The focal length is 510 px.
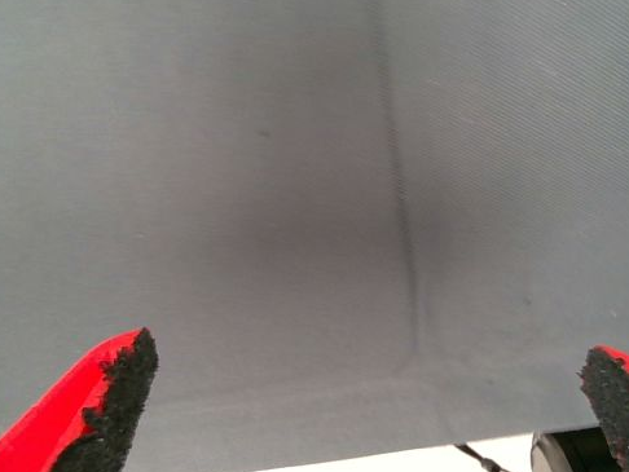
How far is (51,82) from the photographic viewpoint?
0.17 meters

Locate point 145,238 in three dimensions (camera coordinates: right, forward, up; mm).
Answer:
(-65, 195, -1)

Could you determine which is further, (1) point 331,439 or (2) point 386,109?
(1) point 331,439

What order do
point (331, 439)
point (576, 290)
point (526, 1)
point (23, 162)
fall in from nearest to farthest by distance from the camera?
point (526, 1) → point (23, 162) → point (576, 290) → point (331, 439)

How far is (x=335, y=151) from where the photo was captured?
18.0 cm

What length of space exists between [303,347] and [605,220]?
0.441 ft

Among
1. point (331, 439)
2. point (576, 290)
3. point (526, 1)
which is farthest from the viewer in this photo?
point (331, 439)

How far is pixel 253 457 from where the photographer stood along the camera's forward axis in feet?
0.83

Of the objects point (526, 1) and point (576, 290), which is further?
point (576, 290)

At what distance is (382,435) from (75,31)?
0.22m

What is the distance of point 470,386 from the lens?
9.21 inches

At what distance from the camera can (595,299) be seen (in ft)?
0.70

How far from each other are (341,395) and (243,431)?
52 millimetres

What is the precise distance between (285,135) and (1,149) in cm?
10.0

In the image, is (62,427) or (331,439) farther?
(331,439)

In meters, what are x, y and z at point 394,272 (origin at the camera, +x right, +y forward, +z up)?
(0.032, 0.204, -0.015)

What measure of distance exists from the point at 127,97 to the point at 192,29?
0.03 metres

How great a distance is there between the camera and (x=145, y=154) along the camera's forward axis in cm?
18.0

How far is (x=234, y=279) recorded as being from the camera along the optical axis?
205 mm

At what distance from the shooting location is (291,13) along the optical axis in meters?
0.16

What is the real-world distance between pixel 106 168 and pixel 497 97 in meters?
0.14

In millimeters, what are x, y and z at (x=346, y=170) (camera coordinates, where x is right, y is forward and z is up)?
(12, 183, 24)

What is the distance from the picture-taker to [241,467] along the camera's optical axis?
0.26 meters
